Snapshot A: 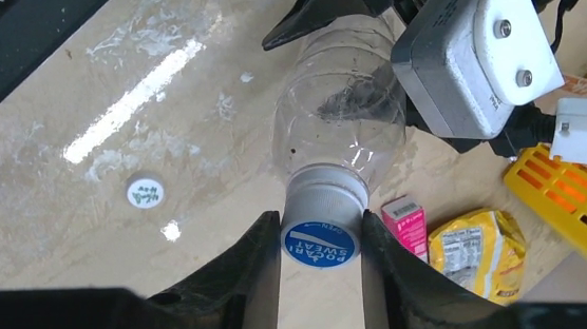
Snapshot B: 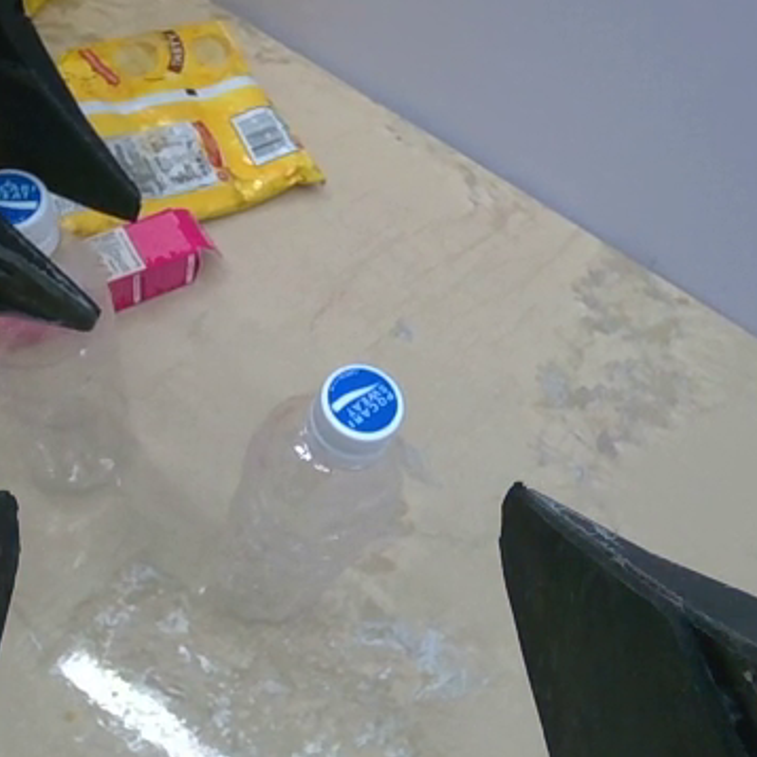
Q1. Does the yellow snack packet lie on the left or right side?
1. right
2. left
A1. 2

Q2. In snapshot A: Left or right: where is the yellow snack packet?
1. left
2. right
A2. 2

